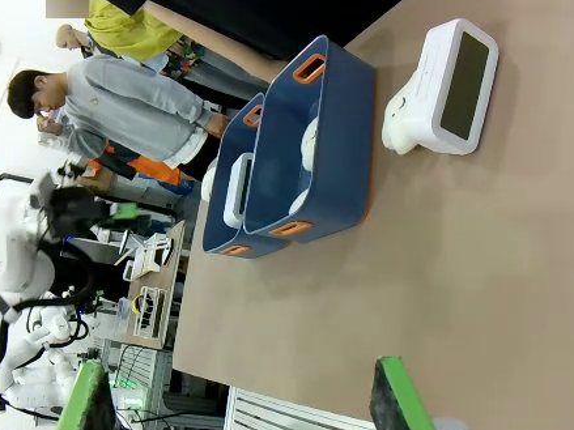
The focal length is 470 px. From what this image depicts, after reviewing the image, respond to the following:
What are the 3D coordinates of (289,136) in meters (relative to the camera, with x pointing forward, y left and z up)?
(0.807, -0.005, 0.135)

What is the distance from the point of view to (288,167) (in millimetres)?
793

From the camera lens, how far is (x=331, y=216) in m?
0.600

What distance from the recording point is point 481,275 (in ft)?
1.385

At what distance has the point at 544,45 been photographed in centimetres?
41.0

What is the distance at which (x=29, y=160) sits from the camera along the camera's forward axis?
4.768 m

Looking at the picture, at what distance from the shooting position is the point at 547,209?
373 mm

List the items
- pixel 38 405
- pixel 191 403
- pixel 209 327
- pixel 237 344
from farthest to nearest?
pixel 191 403
pixel 38 405
pixel 209 327
pixel 237 344

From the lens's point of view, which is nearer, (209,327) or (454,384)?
(454,384)

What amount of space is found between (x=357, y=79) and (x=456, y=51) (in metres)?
0.229

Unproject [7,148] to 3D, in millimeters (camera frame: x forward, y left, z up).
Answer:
(4629, 3119, 781)

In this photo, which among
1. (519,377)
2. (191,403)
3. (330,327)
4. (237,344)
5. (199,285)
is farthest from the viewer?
(191,403)

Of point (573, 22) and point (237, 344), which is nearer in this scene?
point (573, 22)

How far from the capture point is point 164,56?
2.282 meters

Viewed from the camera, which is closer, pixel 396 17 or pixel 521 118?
pixel 521 118

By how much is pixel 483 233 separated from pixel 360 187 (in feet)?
0.686

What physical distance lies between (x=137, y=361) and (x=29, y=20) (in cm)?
381.5

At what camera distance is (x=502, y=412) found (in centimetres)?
35.1

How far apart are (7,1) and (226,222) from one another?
14.761 feet

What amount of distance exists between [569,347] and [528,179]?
0.159 meters

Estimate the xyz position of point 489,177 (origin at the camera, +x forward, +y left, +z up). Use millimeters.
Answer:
(444, -203, 39)

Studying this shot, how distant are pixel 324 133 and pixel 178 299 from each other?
1701 millimetres

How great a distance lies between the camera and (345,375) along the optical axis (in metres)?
0.560
